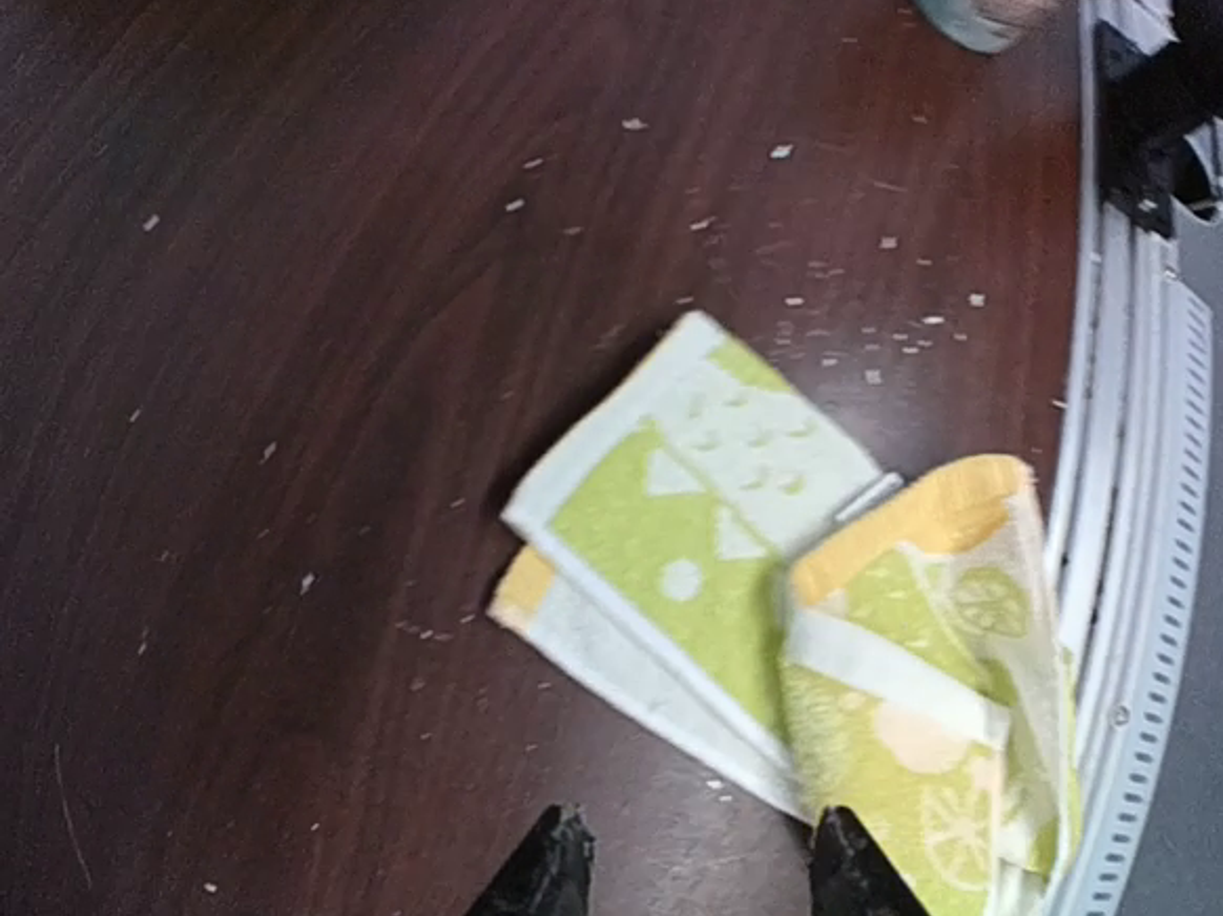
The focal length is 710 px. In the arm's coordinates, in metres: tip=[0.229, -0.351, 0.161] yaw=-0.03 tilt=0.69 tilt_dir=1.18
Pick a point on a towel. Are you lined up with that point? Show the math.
Towel: at (927, 675)
Where the gripper would land, going straight down: (579, 714)
Offset right in the image: about 0.125 m
Offset up in the image: about 0.011 m
Image right, in the arm's axes = (cos(yaw), sin(yaw)) = (cos(-0.03), sin(-0.03)) = (1.000, -0.030)
Image up, in the arm's axes = (-sin(yaw), cos(yaw)) = (0.030, 1.000)
Move = offset right * image right + offset up * image up = 0.125 * (1.000, -0.030) + 0.011 * (0.030, 1.000) = (0.125, 0.007) m
Target = tip + move = (0.229, -0.351) + (0.125, 0.007) = (0.354, -0.344) m
Distance to move = sqrt(0.125^2 + 0.007^2) = 0.125 m
Lined up (within 0.02 m)? 0.125 >= 0.02, so no
